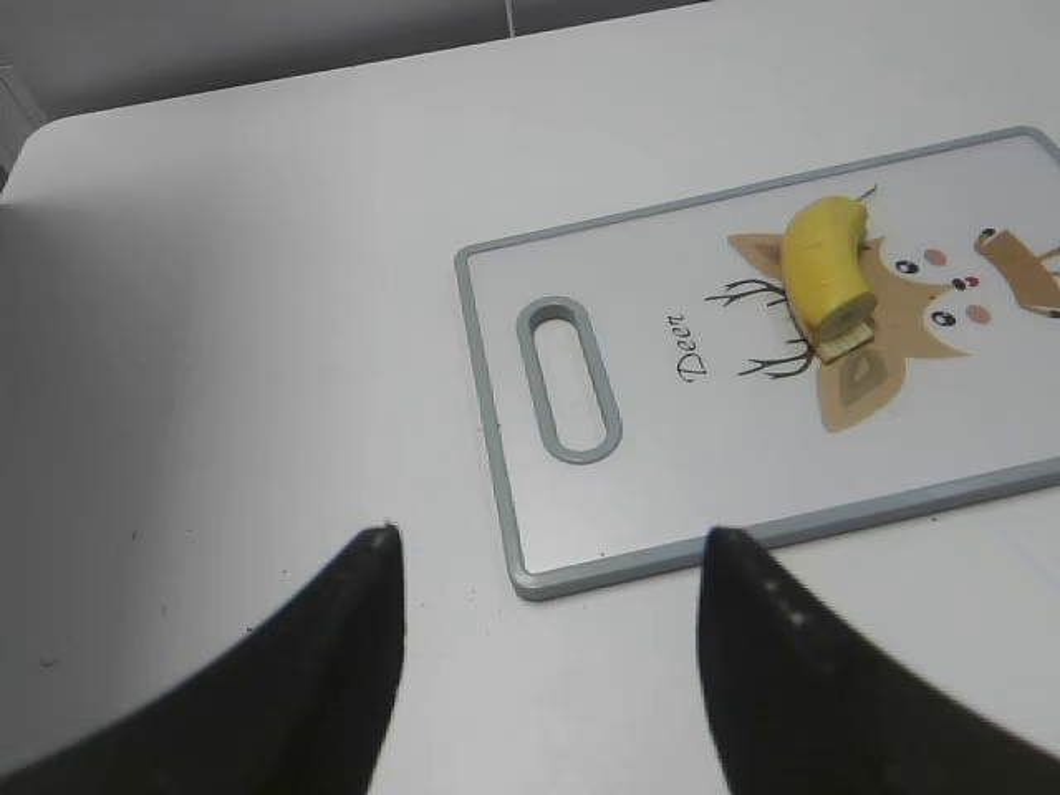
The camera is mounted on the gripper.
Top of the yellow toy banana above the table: 1.4 inches
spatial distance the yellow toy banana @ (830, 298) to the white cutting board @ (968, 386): 3.0 inches
